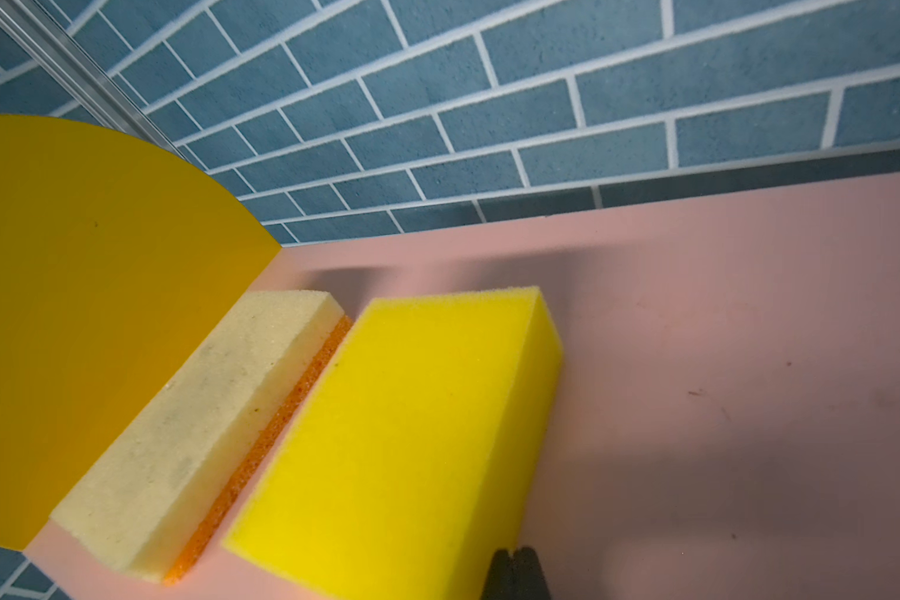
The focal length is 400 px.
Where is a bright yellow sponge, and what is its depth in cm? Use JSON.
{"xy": [380, 512], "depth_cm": 9.5}
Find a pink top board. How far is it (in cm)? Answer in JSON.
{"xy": [796, 505], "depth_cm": 9.1}
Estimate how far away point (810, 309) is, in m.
0.117
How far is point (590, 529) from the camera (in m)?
0.104
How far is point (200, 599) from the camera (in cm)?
13.5
